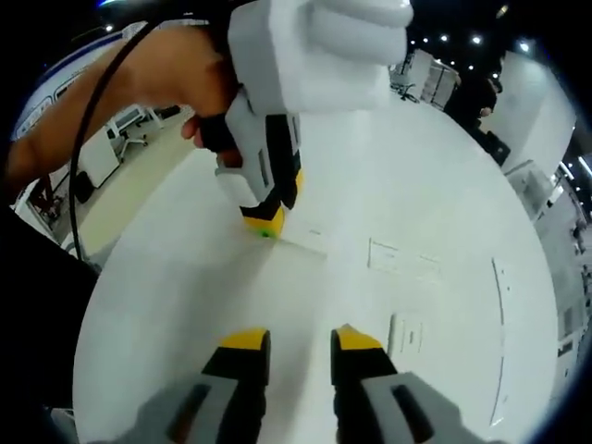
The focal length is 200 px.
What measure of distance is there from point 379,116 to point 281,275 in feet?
1.968

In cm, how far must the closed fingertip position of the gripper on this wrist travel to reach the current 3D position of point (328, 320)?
4.1

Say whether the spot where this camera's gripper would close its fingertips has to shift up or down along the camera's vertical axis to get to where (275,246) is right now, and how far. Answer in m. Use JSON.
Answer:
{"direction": "up", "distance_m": 0.044}

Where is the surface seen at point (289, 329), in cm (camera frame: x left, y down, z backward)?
(0.7, 8.0, -15.2)

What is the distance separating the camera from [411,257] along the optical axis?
0.205 m

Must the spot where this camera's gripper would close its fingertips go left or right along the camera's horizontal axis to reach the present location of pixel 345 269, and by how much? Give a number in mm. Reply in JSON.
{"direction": "right", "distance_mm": 36}

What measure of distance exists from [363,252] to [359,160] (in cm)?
18.7

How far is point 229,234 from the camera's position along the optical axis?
20.1 centimetres

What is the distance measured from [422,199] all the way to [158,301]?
38.6 cm

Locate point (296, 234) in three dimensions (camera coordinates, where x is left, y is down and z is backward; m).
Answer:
(0.001, -0.001, -0.209)

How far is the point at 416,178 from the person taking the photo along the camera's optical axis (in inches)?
12.04

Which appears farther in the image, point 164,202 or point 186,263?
point 164,202

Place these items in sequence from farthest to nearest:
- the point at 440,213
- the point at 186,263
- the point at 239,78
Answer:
the point at 440,213, the point at 186,263, the point at 239,78

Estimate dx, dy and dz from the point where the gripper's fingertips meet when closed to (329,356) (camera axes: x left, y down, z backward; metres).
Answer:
(-0.016, 0.047, -0.013)

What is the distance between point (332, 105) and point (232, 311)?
16.6 cm

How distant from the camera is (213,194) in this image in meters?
0.233

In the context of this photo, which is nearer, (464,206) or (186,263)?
(186,263)

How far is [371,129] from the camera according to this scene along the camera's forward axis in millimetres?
413

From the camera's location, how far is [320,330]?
154mm

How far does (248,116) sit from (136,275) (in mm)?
202

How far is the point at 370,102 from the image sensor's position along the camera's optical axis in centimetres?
6.5

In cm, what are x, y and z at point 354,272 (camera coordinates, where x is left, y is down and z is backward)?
(-5.7, 3.7, -18.9)

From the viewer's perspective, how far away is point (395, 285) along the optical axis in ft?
0.602

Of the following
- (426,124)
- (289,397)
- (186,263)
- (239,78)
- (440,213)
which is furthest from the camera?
(426,124)

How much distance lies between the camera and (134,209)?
1048 millimetres

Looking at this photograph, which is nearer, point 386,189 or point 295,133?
point 295,133

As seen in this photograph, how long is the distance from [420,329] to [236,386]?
18.4 centimetres
